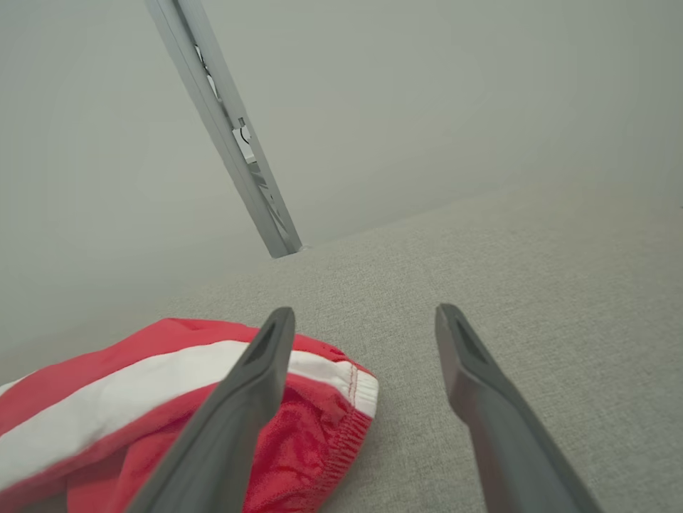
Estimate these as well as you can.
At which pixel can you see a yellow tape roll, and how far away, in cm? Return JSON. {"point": null, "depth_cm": null}
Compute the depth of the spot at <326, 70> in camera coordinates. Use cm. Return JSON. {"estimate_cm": 59}
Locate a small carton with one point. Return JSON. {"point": null}
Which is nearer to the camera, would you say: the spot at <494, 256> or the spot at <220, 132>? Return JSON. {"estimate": "spot at <494, 256>"}
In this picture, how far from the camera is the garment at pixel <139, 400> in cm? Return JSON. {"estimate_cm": 15}
